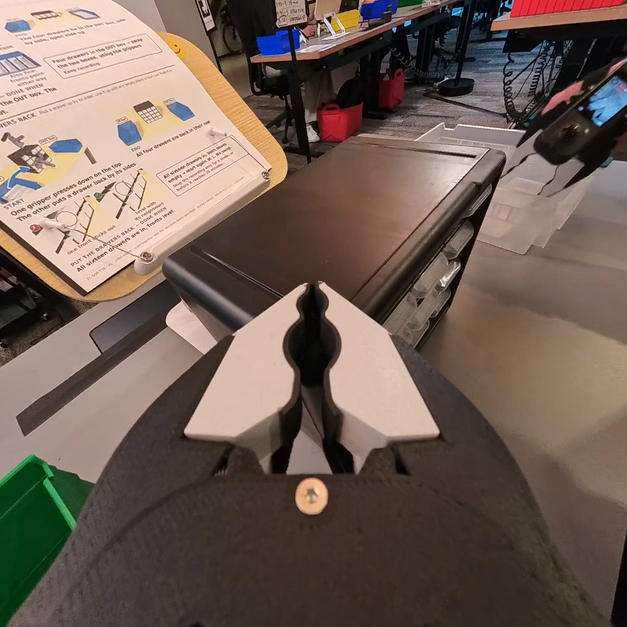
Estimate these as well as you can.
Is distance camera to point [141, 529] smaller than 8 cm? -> Yes.
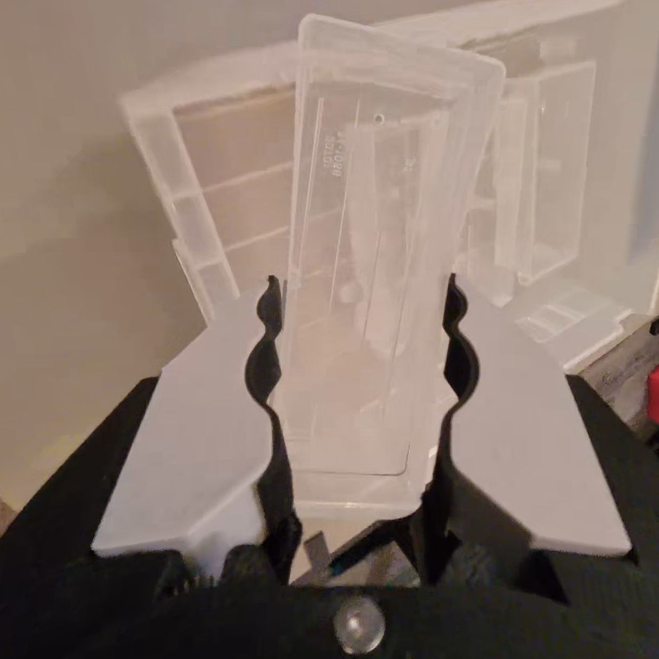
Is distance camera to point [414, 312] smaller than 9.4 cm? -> No.
